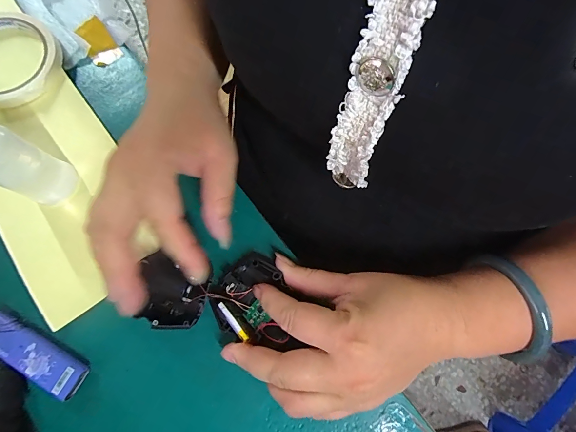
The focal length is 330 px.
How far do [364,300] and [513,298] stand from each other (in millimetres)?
94

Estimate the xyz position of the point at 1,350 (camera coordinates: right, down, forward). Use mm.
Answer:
(-194, 92, 235)

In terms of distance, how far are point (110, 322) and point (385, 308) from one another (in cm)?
19.8

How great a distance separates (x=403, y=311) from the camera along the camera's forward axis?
189mm

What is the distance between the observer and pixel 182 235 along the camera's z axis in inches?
8.10

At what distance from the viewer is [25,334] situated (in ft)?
0.786

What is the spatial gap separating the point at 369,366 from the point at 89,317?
0.659 ft

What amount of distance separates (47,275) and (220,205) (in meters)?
0.148

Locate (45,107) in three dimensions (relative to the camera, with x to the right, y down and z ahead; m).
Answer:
(-0.209, -0.094, 0.297)

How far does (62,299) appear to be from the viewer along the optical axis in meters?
0.250

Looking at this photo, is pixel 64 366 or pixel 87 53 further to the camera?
pixel 87 53

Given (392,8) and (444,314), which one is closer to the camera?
(392,8)

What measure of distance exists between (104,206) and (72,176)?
9.8 centimetres

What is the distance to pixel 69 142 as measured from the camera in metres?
0.289

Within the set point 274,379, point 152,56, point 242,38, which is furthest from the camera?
point 152,56

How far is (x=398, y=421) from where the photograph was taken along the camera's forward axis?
0.217m

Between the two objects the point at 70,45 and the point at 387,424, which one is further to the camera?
the point at 70,45

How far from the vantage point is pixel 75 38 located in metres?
0.313

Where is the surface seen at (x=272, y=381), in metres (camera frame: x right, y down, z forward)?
(-0.008, 0.097, 0.193)

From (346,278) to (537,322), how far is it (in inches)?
4.67

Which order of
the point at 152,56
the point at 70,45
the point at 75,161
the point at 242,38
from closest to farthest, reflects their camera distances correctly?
the point at 242,38 < the point at 152,56 < the point at 75,161 < the point at 70,45

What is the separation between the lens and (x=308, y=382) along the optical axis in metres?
0.183

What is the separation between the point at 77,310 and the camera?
0.248 meters
